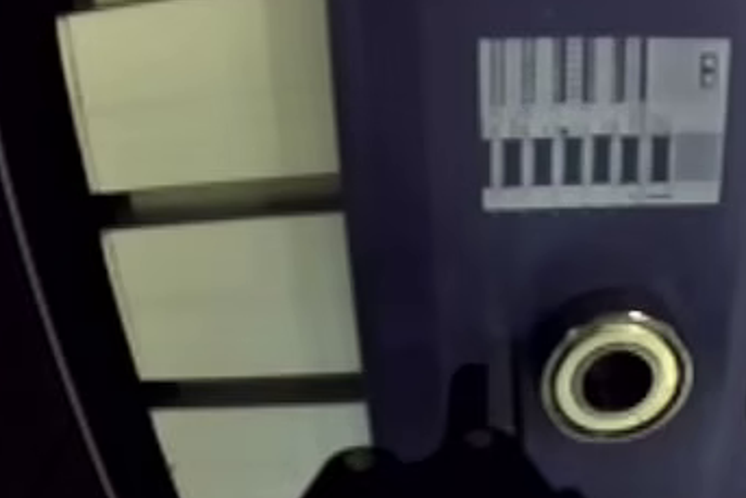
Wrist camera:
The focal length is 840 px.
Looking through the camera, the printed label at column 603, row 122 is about one hundred sixty-three millimetres away.
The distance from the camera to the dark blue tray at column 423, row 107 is one hundred fifty-nine millimetres.
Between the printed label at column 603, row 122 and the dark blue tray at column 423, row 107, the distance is thirty-six millimetres.
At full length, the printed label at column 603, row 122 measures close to fifty millimetres.
